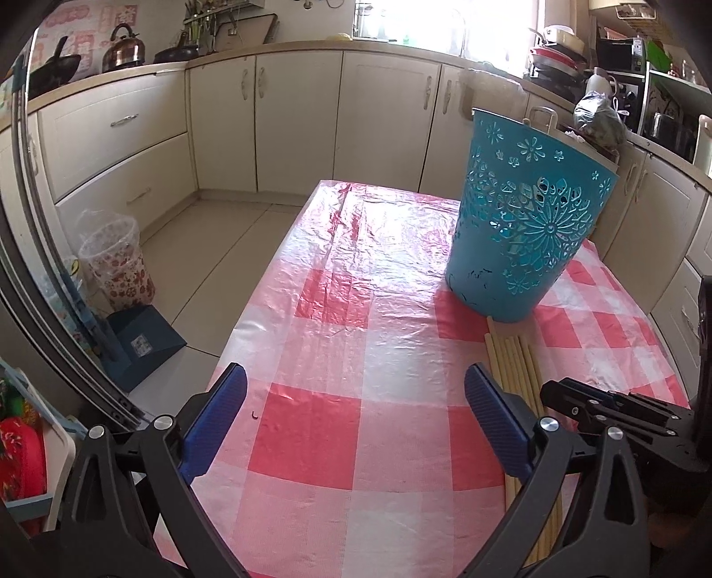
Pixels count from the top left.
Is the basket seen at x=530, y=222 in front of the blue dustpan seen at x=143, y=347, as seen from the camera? yes
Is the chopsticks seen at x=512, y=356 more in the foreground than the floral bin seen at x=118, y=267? yes
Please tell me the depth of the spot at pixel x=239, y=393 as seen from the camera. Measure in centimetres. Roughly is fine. 10
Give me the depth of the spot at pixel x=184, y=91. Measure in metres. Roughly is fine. 0.84
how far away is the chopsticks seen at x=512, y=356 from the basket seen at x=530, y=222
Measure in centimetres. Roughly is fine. 10
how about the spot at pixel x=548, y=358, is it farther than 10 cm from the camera yes
